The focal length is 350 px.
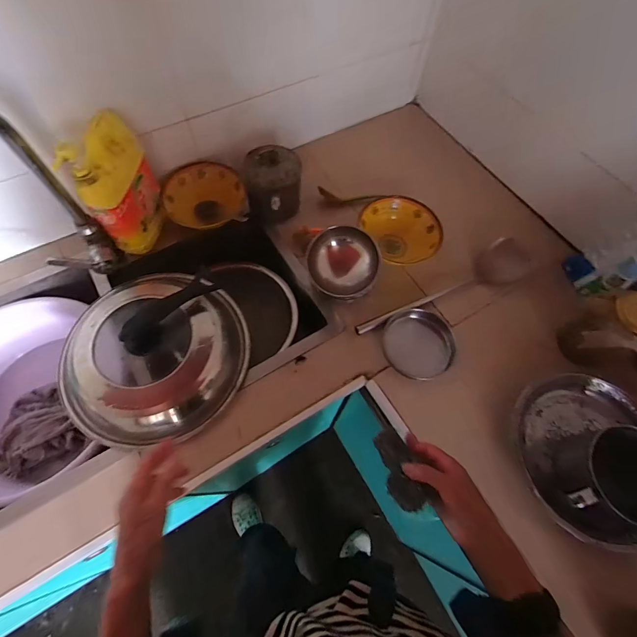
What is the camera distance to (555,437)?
59.5 centimetres

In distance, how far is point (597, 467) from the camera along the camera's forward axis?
0.51 metres

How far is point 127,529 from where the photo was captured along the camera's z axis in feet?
1.15

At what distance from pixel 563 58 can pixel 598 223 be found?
12.48 inches

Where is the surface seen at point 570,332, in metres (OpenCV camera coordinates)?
(0.467, 0.027, 0.653)

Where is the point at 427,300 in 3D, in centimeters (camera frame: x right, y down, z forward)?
(21.2, -3.5, 68.3)

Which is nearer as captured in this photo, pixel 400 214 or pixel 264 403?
pixel 264 403

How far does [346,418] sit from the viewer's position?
1123 mm

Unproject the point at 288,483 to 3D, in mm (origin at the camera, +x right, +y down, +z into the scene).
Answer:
(-101, 559, 1193)

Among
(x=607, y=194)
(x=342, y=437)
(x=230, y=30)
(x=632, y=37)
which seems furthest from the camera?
(x=342, y=437)

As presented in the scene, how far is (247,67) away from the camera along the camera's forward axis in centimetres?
75.1

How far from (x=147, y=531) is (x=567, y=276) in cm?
86.5

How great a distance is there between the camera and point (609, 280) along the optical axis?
652 mm

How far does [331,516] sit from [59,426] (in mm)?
858

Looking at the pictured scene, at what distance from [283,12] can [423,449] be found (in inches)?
32.74

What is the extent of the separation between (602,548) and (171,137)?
3.403 ft

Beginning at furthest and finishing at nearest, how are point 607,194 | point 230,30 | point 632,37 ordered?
point 230,30, point 607,194, point 632,37

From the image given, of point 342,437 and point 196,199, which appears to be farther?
point 342,437

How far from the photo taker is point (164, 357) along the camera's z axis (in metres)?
0.63

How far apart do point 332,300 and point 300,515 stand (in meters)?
0.83

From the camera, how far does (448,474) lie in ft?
1.41

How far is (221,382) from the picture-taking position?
2.110 ft
